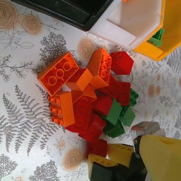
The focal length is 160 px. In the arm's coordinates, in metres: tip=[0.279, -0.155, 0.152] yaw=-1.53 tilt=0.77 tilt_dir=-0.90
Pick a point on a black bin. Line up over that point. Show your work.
Black bin: at (70, 3)
Spot straight below the gripper: (3, 108)
Offset right in the picture ~ 0.075 m
Offset up in the picture ~ 0.134 m
Picture right, in the arm's axes = (cos(yaw), sin(yaw)) = (cos(-1.53), sin(-1.53)) = (0.041, -0.999)
Picture up, in the arm's axes = (-sin(yaw), cos(yaw)) = (0.999, 0.041)
Move = offset right * picture right + offset up * picture up = 0.075 * (0.041, -0.999) + 0.134 * (0.999, 0.041) = (0.137, -0.069) m
Target = tip + move = (0.279, -0.155) + (0.137, -0.069) = (0.416, -0.224) m
Length of the move = sqrt(0.137**2 + (-0.069)**2) = 0.153 m
Lined up to begin with (within 0.02 m)? 0.153 >= 0.02, so no
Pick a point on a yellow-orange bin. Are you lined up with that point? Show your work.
Yellow-orange bin: at (177, 21)
Spot straight below the gripper: (3, 108)
Offset right in the picture ~ 0.364 m
Offset up in the picture ~ 0.161 m
Picture right, in the arm's axes = (cos(yaw), sin(yaw)) = (cos(-1.53), sin(-1.53)) = (0.041, -0.999)
Picture up, in the arm's axes = (-sin(yaw), cos(yaw)) = (0.999, 0.041)
Move = offset right * picture right + offset up * picture up = 0.364 * (0.041, -0.999) + 0.161 * (0.999, 0.041) = (0.176, -0.357) m
Target = tip + move = (0.279, -0.155) + (0.176, -0.357) = (0.455, -0.512) m
Length of the move = sqrt(0.176**2 + (-0.357)**2) = 0.398 m
Lined up (within 0.02 m)? 0.398 >= 0.02, so no
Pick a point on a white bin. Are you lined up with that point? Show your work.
White bin: at (142, 15)
Spot straight below the gripper: (3, 108)
Offset right in the picture ~ 0.240 m
Offset up in the picture ~ 0.152 m
Picture right, in the arm's axes = (cos(yaw), sin(yaw)) = (cos(-1.53), sin(-1.53)) = (0.041, -0.999)
Picture up, in the arm's axes = (-sin(yaw), cos(yaw)) = (0.999, 0.041)
Move = offset right * picture right + offset up * picture up = 0.240 * (0.041, -0.999) + 0.152 * (0.999, 0.041) = (0.162, -0.234) m
Target = tip + move = (0.279, -0.155) + (0.162, -0.234) = (0.441, -0.389) m
Length of the move = sqrt(0.162**2 + (-0.234)**2) = 0.285 m
Lined up (within 0.02 m)? 0.285 >= 0.02, so no
